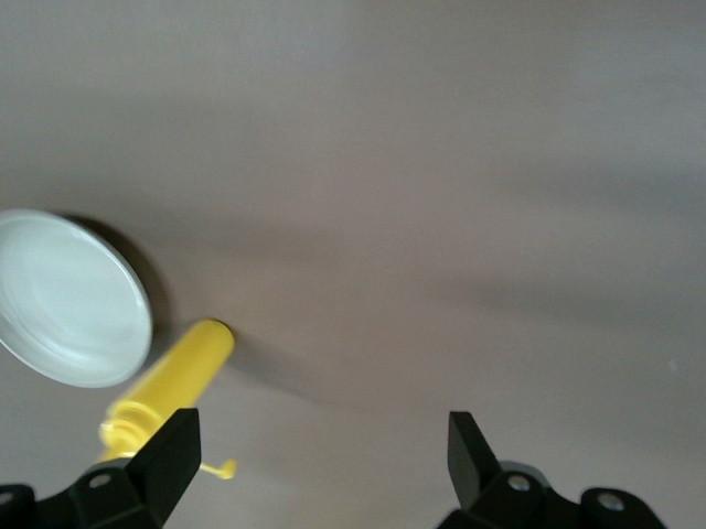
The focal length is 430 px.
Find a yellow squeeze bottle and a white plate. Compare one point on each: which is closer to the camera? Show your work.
Yellow squeeze bottle: at (172, 385), depth ≈ 33.9 cm
White plate: at (74, 308), depth ≈ 45.3 cm
Compare the depths: 33.9 < 45.3
Answer: yellow squeeze bottle
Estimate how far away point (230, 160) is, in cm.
36.9
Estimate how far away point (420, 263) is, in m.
0.379
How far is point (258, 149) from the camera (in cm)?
36.2
